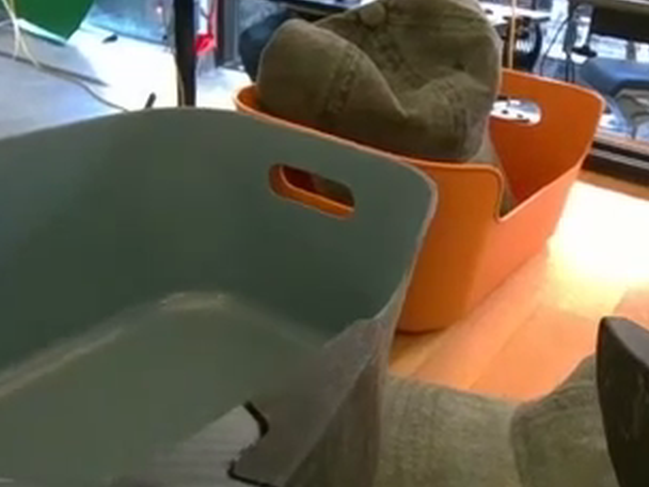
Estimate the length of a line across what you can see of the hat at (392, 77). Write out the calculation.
Actual span ≈ 16.4 cm
Edge pixels: (259, 77), (498, 77)
Apparent span = 498 - 259 = 239 px
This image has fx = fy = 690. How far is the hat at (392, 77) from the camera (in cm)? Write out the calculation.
Depth = focal length × actual span / apparent span = 690 × 16.4 / 239 = 47.3 cm
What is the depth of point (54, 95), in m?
3.750
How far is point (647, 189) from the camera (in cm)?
74.6
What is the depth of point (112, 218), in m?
0.381
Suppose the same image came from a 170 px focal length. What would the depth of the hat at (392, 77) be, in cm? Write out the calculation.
Depth = focal length × actual span / apparent span = 170 × 16.4 / 239 = 11.7 cm
